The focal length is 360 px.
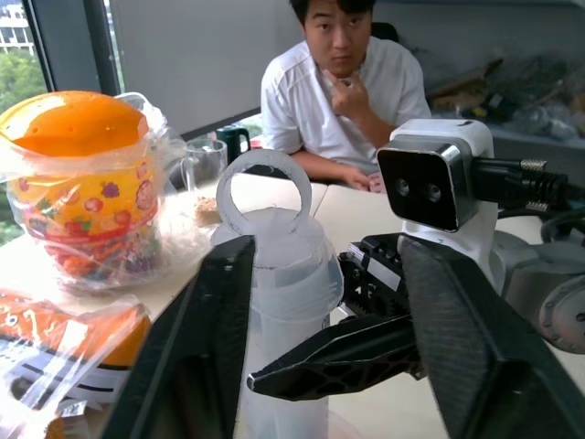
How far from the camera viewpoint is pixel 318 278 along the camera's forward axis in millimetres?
139

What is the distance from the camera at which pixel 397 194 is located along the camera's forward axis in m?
0.178

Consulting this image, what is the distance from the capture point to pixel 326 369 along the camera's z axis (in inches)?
4.73

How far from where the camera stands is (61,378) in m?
0.256

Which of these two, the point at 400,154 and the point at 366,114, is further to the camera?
the point at 366,114

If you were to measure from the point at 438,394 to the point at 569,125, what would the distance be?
1.608 m

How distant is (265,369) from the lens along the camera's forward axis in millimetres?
121

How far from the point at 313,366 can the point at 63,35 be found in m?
1.183

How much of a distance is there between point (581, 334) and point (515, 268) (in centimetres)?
6.9

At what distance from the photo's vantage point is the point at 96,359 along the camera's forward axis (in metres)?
0.265

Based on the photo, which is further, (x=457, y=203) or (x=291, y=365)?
(x=457, y=203)

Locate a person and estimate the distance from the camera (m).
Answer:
(343, 101), 0.915 m

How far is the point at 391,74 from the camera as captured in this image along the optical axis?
94.7cm

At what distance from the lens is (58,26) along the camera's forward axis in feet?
3.112

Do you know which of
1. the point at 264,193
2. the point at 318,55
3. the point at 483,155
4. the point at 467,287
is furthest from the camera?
the point at 318,55

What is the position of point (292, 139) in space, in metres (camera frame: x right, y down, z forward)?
(-0.003, -0.240, 1.046)

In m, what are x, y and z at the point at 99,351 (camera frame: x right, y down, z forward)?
(-0.147, 0.099, 0.270)

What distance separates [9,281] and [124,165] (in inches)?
8.43

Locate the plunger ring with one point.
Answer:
(265,187)
